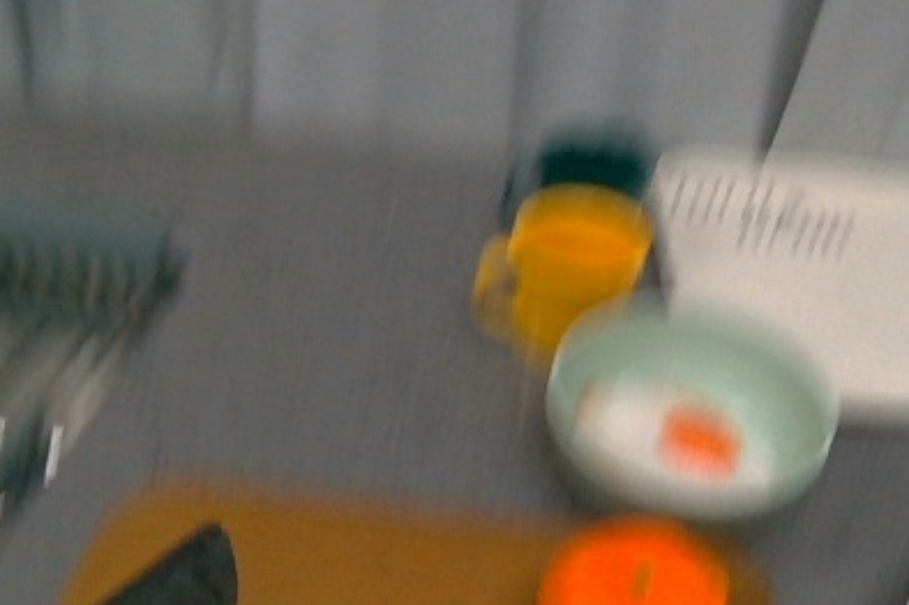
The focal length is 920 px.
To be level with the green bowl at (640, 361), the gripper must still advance 0.357 m.
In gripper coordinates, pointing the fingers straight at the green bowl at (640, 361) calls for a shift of 0.054 m to the right and 0.168 m down.
